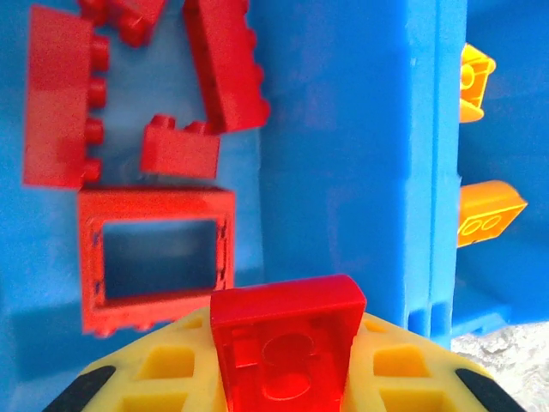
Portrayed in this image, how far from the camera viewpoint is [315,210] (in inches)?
5.59

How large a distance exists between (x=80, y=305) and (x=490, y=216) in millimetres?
230

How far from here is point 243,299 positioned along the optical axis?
0.225 ft

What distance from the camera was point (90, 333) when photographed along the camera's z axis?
0.165 m

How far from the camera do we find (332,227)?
13.1 centimetres

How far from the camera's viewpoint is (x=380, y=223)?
4.17 inches

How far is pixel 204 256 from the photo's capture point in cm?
18.1

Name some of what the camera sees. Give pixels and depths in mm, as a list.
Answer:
- long brick (56,94): 121 mm
- red lego (287,338): 72 mm

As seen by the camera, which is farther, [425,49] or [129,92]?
[129,92]

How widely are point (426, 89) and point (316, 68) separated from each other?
49mm

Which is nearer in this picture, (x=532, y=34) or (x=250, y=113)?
(x=250, y=113)

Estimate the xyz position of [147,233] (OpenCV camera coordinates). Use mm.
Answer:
(-66, 14, 167)

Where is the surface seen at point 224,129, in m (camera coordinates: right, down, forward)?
(-0.025, -0.035, 0.153)

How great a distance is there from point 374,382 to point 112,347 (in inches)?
6.19

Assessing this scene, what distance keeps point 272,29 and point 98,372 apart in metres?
0.151

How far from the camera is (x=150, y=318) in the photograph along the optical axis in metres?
0.145

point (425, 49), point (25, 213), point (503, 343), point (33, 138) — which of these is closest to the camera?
point (425, 49)

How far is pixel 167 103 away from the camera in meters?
0.165
